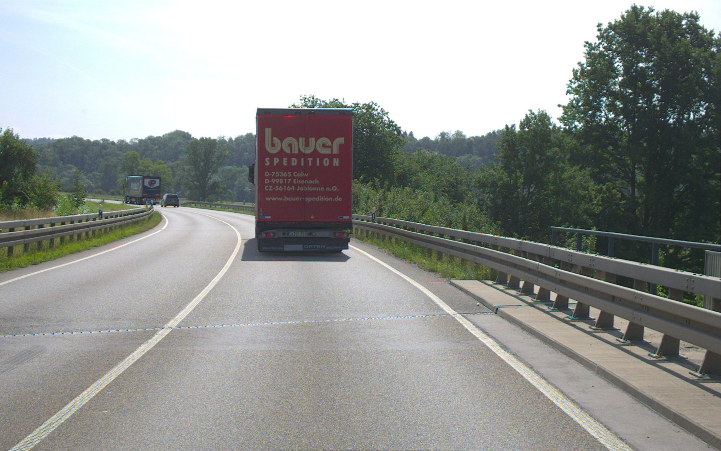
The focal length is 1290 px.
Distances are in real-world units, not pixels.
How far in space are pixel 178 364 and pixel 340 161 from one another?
2167 centimetres

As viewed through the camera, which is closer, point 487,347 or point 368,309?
point 487,347

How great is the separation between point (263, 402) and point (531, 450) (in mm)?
2597

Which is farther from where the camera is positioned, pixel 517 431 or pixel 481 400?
pixel 481 400

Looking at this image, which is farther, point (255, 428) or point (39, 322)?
point (39, 322)

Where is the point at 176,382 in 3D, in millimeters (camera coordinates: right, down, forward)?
(-1526, 1350, 10805)

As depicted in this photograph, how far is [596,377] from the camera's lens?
11.3 metres

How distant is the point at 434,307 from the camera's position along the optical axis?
60.4ft

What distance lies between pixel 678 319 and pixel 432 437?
3.76 m

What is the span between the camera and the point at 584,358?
12457 mm

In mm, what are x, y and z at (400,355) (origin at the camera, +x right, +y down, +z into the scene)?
(426, 1328, 12809)

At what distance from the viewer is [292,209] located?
33.4 metres

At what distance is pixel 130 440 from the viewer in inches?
325

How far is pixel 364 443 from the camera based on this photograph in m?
8.22

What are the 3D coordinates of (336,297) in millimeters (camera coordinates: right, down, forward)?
(-334, 1170, 19737)

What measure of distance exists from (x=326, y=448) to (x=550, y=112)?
236 ft

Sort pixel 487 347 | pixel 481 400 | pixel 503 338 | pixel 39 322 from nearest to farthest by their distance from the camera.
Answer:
pixel 481 400 < pixel 487 347 < pixel 503 338 < pixel 39 322

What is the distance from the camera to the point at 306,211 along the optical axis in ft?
110

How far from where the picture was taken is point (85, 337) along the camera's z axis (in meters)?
14.3

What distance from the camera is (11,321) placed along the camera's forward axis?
1597cm

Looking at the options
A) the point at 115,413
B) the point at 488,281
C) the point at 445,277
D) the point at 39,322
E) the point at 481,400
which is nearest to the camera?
the point at 115,413

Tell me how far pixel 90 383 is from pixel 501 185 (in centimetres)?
6716

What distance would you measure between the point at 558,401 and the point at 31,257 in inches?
852
